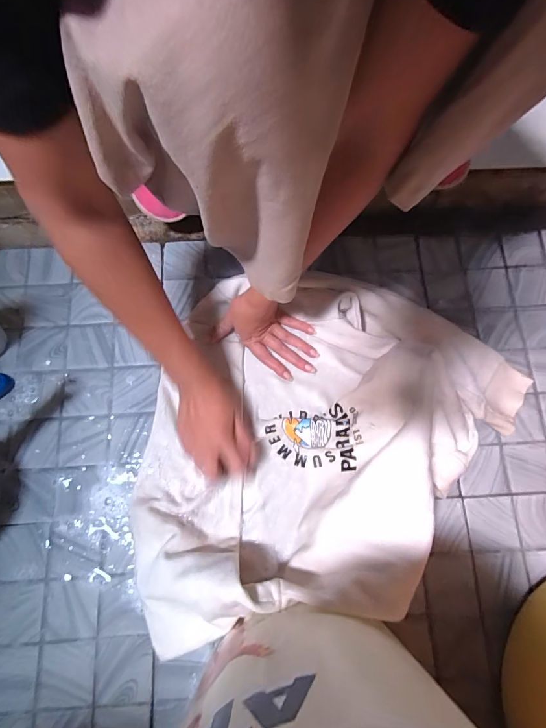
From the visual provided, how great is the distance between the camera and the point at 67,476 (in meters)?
0.498

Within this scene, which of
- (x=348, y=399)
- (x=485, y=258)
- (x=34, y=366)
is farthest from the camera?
(x=485, y=258)

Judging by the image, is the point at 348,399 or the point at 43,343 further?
the point at 43,343

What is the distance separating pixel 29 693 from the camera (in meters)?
0.447

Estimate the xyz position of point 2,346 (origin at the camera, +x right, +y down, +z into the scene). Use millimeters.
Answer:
(-378, -26, 533)

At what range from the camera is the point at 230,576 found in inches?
15.53

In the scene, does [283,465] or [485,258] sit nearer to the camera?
[283,465]

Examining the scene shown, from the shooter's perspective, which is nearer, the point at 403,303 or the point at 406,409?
the point at 406,409

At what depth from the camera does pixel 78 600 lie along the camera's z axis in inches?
18.40

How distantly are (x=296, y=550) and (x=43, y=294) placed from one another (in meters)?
0.505

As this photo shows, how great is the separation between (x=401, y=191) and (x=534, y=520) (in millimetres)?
458

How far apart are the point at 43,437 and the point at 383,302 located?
49.8cm

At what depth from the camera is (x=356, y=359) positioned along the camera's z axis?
1.735 ft

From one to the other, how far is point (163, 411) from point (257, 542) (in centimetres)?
20.7

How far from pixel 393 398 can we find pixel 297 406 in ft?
0.450

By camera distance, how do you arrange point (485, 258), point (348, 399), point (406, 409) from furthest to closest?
point (485, 258)
point (348, 399)
point (406, 409)

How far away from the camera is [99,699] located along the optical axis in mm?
441

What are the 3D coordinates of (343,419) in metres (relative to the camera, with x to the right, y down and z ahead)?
(0.092, 0.071, 0.489)

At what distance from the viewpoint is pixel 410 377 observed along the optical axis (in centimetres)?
42.5

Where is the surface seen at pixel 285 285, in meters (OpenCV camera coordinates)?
(0.013, -0.077, 0.365)

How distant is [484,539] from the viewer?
1.591 ft

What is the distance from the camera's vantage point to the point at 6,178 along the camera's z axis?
0.542 m

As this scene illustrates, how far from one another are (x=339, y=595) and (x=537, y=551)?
27.8cm
